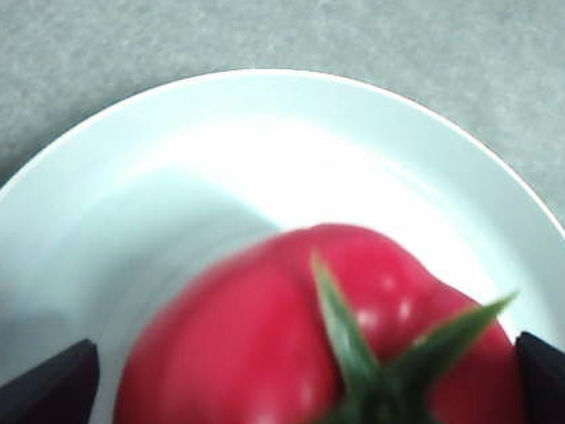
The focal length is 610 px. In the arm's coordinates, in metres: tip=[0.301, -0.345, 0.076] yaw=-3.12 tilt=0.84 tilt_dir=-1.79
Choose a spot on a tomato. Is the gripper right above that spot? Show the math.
Tomato: at (231, 373)
Where the gripper would land: (313, 353)
Offset right in the picture ≈ -0.019 m
Offset up in the picture ≈ -0.009 m
Picture right, in the arm's axes = (cos(yaw), sin(yaw)) = (cos(-3.12), sin(-3.12)) = (-1.000, -0.022)
Picture up, in the arm's axes = (-sin(yaw), cos(yaw)) = (0.022, -1.000)
Move = offset right · picture right + offset up · picture up = -0.019 · (-1.000, -0.022) + (-0.009) · (0.022, -1.000) = (0.019, 0.009) m
Goal = tip + move = (0.301, -0.345) + (0.019, 0.009) = (0.320, -0.336) m
Length of the move = √(0.019² + 0.009²) = 0.021 m
Lined up (within 0.02 m)? 0.021 ≥ 0.02, so no
